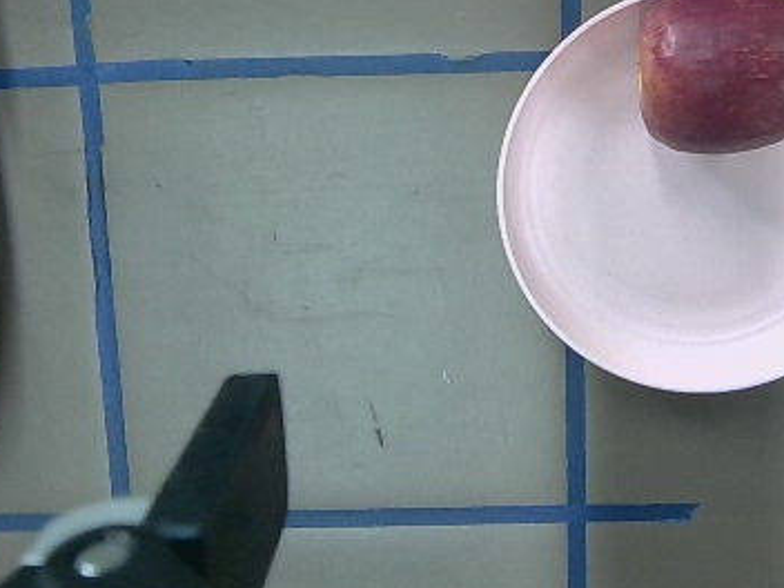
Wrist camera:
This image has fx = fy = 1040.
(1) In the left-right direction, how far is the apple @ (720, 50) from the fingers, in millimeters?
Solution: 66 mm to the right.
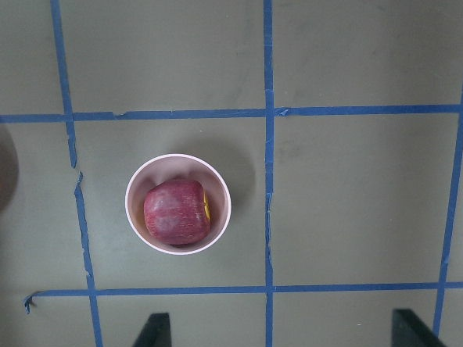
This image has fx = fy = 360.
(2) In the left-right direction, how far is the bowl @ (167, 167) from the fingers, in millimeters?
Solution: 118 mm to the left.
